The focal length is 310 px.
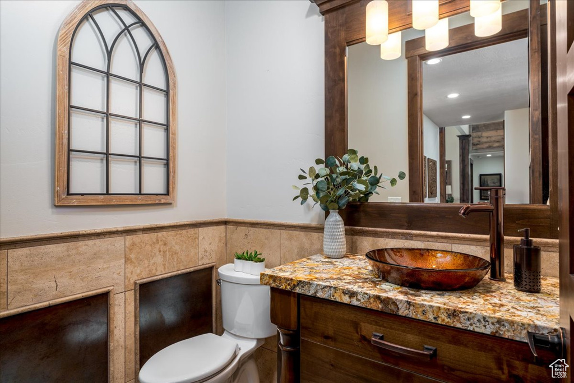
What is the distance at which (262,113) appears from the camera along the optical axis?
6.08 ft

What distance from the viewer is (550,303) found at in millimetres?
833

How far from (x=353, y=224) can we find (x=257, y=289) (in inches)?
22.9

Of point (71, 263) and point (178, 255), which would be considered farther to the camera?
point (178, 255)

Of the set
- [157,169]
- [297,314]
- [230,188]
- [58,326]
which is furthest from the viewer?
[230,188]

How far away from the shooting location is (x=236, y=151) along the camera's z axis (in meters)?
1.98

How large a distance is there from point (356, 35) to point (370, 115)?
1.30 ft

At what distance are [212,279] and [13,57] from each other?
55.9 inches

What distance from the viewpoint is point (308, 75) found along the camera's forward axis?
1.68 m

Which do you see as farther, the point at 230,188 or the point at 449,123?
the point at 230,188

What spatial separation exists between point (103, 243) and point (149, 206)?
280 mm

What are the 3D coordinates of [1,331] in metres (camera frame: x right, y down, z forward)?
(-1.06, 0.52, 1.15)

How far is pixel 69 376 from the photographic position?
131 centimetres

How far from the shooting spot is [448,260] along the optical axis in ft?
3.80

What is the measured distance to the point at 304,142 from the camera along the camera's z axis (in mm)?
1693

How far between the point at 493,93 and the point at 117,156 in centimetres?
166

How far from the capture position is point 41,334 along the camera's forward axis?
124 centimetres

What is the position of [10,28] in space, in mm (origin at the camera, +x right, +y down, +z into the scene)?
(-1047, -617, 1182)

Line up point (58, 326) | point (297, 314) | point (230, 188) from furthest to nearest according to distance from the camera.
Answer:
point (230, 188), point (58, 326), point (297, 314)

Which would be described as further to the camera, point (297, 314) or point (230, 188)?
point (230, 188)

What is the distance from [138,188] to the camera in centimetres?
157

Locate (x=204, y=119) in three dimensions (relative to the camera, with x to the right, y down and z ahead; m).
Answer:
(-0.50, -0.44, 1.90)

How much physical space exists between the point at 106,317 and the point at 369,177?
54.3 inches
